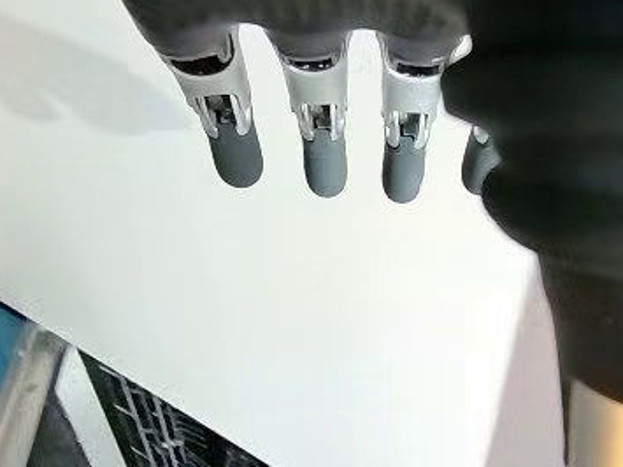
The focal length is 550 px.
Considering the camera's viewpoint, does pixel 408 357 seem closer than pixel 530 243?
No

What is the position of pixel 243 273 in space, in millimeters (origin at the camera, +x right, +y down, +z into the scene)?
(-44, 26, 361)

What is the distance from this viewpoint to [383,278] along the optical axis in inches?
11.47

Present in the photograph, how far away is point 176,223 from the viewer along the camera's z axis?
14.78 inches

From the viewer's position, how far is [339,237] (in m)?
0.296

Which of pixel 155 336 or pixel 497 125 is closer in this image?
pixel 497 125

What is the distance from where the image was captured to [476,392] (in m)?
0.290

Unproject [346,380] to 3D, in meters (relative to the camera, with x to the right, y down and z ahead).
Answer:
(0.023, 0.097, 0.354)

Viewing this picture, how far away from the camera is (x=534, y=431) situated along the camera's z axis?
0.278m

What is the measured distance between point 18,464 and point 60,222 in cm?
19.6

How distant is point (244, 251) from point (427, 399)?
0.144 meters

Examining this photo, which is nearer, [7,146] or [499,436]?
[499,436]

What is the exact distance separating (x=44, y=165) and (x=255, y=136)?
320 mm

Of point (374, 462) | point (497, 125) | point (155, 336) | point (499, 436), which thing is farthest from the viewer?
point (155, 336)

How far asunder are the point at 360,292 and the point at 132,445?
545 millimetres

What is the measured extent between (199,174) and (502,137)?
0.953ft

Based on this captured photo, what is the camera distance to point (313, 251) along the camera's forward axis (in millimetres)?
313

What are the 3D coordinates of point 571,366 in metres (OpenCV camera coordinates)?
(0.035, 0.018, 0.070)

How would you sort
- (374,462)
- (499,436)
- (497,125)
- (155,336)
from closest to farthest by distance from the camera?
(497,125) < (499,436) < (374,462) < (155,336)

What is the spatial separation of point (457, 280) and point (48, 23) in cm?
27.6

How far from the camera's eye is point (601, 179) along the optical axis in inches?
2.13

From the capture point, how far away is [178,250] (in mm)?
390

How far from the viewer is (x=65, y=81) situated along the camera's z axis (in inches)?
14.58
